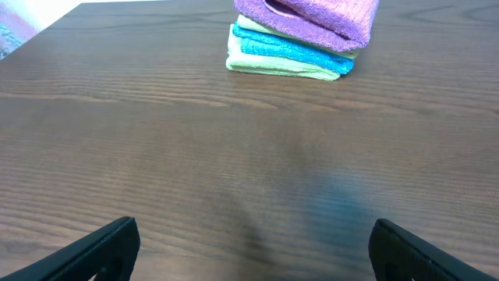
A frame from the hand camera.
How far above or below the gripper's pointing line does the cloth at (245, 62) sit in the in-hand camera? Use inches. Use a full sentence.
In the eye-in-hand camera, the up/down gap between the gripper's aim and the cloth at (245, 62) is 0.7 inches up.

What's the left-right separation from the fingertips to the cloth at (245, 62)? Use inches. Use a full sentence.
The left-right offset of the cloth at (245, 62) with respect to the end effector is 0.3 inches to the left.

